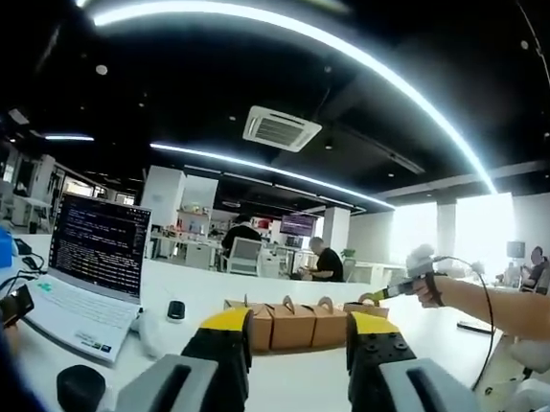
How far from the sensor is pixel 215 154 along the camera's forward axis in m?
4.07

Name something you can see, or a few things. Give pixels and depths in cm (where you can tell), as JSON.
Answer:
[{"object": "white table", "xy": [290, 387], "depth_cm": 22.4}, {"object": "open laptop", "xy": [93, 263]}, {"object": "black mouse", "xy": [174, 309], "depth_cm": 42.7}, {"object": "end box", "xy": [364, 309]}]

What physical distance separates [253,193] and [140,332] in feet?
17.73

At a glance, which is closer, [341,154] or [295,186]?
[341,154]

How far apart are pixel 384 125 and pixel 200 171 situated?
4531mm

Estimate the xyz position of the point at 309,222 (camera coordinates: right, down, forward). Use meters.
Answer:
(0.616, 0.295, 3.517)

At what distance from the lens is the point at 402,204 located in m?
4.79

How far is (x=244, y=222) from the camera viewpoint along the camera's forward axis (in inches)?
120.97

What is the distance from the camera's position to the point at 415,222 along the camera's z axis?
14.212 feet

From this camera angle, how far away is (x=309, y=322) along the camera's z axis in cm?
38.3

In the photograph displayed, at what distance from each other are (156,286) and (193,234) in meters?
3.22

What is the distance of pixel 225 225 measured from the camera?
5338 millimetres

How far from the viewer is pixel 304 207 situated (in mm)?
5724

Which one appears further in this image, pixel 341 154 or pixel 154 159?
pixel 154 159

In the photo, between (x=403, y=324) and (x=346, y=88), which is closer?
(x=403, y=324)

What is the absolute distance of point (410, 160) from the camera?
3156 mm

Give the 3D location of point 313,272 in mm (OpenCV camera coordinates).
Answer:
(505, 877, 2528)

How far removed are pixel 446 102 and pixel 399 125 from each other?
0.93 metres
